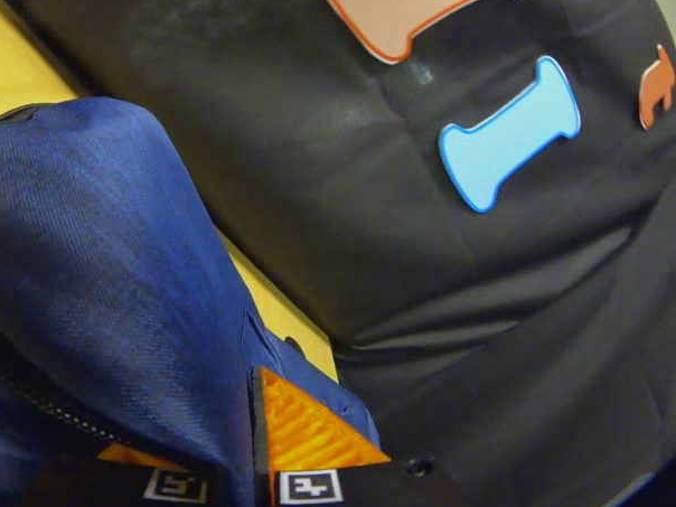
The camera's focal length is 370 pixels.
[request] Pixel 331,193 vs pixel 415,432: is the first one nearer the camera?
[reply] Yes
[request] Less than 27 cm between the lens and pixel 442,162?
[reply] No
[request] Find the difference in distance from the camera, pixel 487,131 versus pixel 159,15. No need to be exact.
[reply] Roughly 17 cm
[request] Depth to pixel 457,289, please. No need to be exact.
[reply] Roughly 64 cm
